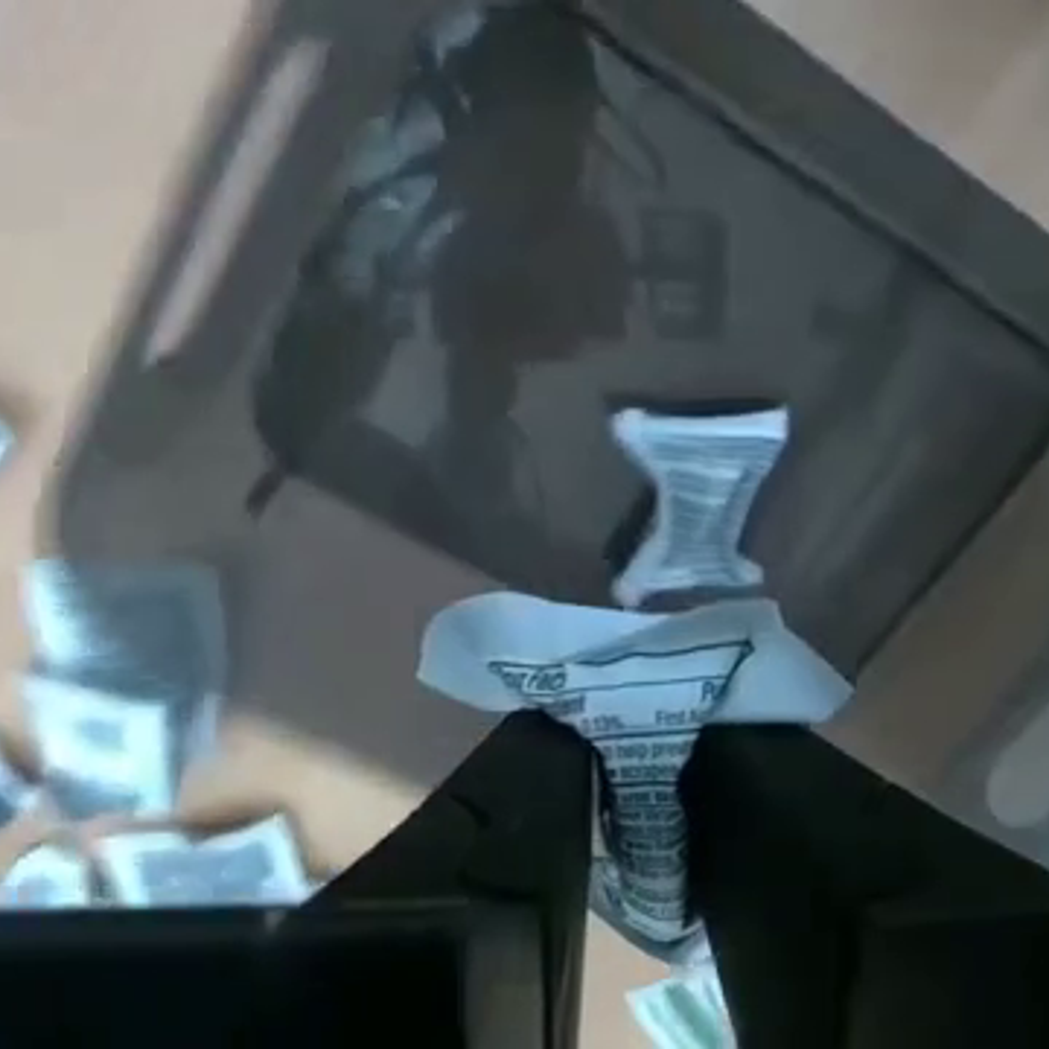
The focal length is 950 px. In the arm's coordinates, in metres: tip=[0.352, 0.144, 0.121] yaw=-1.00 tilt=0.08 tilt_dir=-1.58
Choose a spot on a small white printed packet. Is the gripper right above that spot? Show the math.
Small white printed packet: at (625, 671)
Where the gripper would land: (625, 698)
Offset right in the picture ~ -0.004 m
Offset up in the picture ~ 0.013 m
Picture right, in the arm's axes = (cos(yaw), sin(yaw)) = (cos(-1.00), sin(-1.00)) = (0.540, -0.841)
Picture up, in the arm's axes = (-sin(yaw), cos(yaw)) = (0.841, 0.540)
Move = offset right * picture right + offset up * picture up = -0.004 * (0.540, -0.841) + 0.013 * (0.841, 0.540) = (0.009, 0.010) m
Target = tip + move = (0.352, 0.144) + (0.009, 0.010) = (0.361, 0.154) m
Length of the move = sqrt(0.009**2 + 0.010**2) = 0.013 m
Lined up (within 0.02 m)? 0.013 < 0.02, so yes
